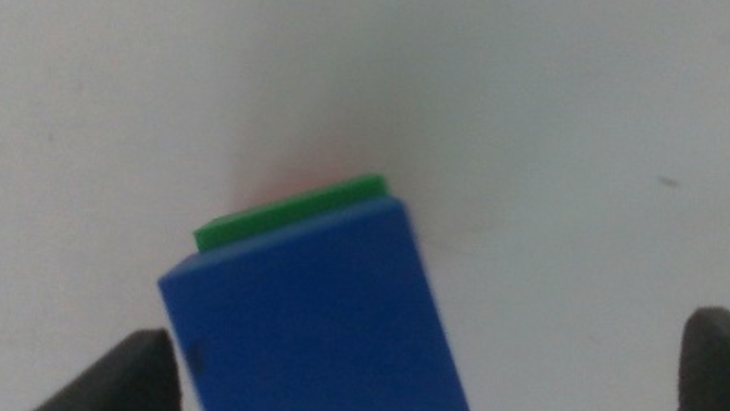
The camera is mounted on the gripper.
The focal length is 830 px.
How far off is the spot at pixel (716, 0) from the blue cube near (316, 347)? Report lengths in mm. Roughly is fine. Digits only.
219
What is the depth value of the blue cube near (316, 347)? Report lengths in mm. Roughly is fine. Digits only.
196
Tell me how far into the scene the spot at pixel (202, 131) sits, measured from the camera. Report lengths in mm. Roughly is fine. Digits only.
309
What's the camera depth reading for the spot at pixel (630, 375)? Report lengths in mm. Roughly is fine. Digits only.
317
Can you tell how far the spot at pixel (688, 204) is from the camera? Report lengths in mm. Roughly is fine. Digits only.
315
